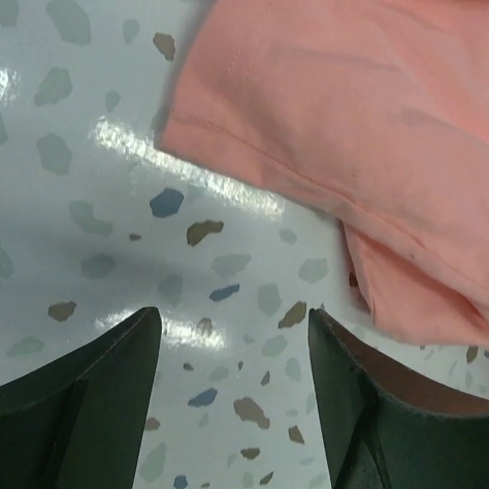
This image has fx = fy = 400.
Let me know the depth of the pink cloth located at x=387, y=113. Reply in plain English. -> In this image, the depth of the pink cloth is roughly 19.1 cm.
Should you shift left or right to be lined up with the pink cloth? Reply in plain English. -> Compared with the jaws, the pink cloth is off to the right.
